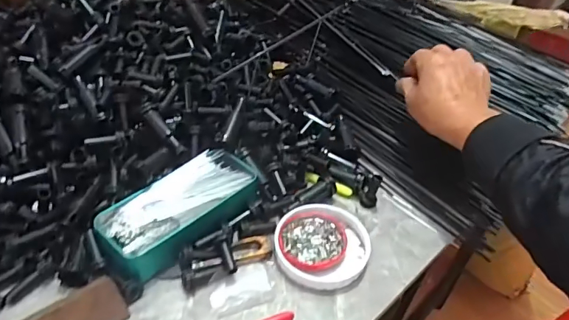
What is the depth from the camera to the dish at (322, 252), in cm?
42.2
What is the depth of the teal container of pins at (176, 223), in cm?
42.9
